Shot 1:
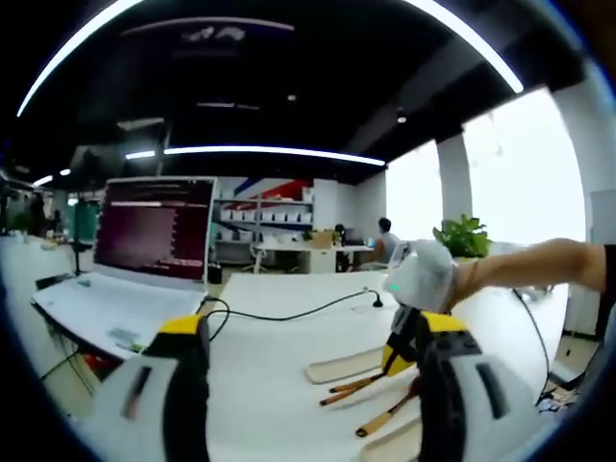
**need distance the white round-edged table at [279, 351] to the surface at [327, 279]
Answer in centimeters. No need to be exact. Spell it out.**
seventy-two centimetres

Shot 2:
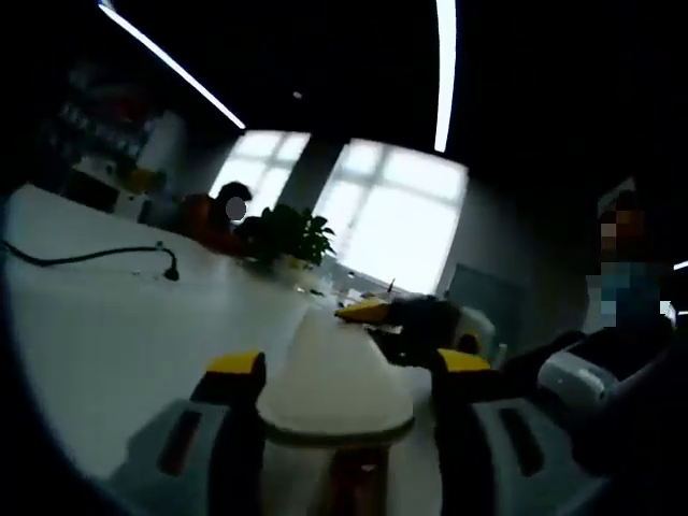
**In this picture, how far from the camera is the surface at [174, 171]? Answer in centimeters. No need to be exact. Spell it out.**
three hundred thirty-five centimetres

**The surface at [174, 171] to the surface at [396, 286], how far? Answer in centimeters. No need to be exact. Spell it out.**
four hundred seventy-two centimetres

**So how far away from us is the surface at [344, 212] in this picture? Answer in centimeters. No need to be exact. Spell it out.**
two hundred seventy-four centimetres

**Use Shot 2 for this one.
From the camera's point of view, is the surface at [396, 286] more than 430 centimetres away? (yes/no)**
no

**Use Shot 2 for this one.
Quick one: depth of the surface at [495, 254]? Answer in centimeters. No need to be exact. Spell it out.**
two hundred ten centimetres

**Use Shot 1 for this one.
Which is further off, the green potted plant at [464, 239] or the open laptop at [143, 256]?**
the green potted plant

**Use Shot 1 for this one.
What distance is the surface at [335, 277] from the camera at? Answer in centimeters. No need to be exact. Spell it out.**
one hundred ten centimetres

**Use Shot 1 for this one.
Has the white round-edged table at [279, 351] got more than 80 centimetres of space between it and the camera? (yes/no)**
no

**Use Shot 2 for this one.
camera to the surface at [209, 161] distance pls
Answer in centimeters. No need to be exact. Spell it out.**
three hundred seventy-one centimetres

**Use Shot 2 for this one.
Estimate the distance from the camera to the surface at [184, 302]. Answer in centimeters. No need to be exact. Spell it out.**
thirty-two centimetres

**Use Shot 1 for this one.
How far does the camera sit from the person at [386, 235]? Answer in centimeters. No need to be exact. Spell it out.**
two hundred eighty-three centimetres

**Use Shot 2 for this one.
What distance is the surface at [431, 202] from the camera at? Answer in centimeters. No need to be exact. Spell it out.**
two hundred forty-eight centimetres

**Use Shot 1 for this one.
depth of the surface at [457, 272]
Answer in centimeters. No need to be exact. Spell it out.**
eighteen centimetres

